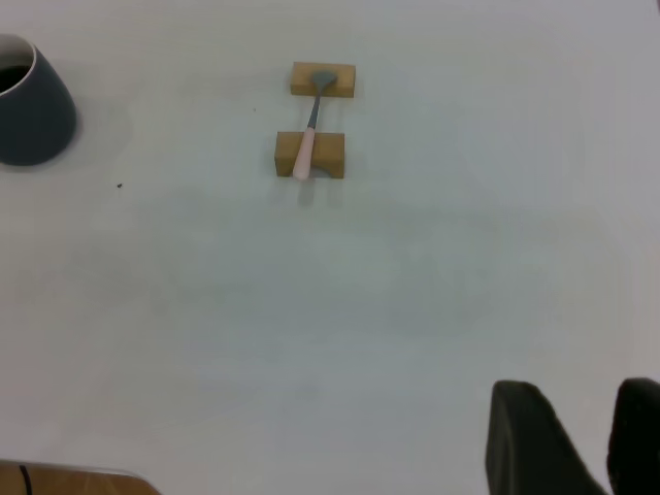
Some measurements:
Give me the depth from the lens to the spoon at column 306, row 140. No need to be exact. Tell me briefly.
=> 546 mm.
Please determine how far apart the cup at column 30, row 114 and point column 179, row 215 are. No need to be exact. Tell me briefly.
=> I get 141 mm.
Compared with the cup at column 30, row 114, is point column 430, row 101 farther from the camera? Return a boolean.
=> true
